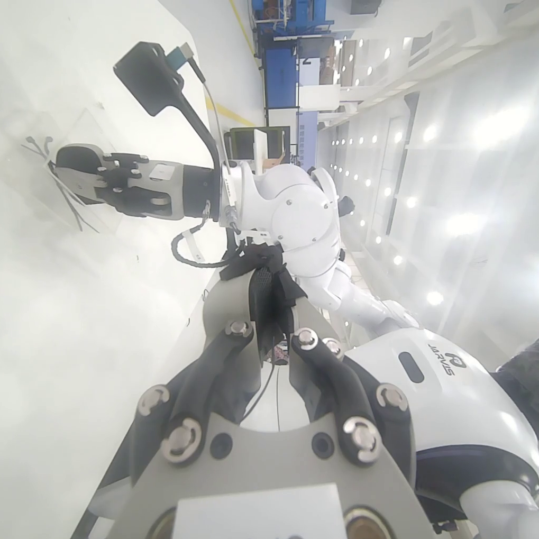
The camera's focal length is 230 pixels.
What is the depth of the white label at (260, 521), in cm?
4.7
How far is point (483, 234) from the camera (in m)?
3.954
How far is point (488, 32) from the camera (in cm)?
358.4
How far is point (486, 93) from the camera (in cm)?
379.8
